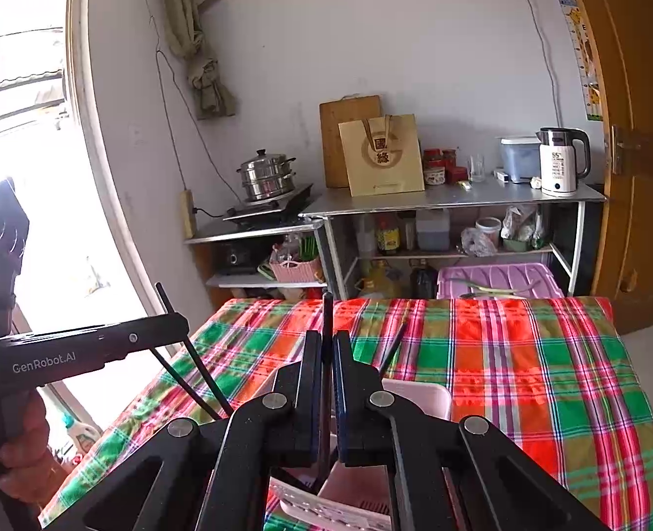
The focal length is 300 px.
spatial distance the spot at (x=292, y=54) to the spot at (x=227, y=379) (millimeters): 1525
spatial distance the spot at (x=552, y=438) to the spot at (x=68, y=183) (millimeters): 1772
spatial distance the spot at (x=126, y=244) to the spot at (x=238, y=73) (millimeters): 1087
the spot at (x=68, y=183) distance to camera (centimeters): 101.1
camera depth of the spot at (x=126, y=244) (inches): 45.5
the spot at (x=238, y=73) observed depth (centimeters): 139.5
